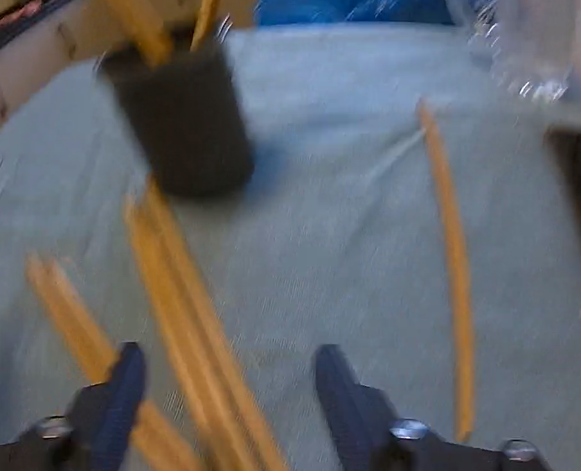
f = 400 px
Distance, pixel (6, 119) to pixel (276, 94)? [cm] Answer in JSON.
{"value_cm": 108.3}
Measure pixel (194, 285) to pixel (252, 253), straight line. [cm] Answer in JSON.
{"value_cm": 3.6}
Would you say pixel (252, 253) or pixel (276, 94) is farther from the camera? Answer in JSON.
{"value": "pixel (276, 94)"}
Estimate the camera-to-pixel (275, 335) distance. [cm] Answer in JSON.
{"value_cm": 18.1}
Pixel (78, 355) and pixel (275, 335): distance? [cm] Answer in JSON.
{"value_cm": 10.8}
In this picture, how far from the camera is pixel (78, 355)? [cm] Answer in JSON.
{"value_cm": 18.4}
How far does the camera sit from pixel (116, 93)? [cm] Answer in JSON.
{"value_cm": 19.9}
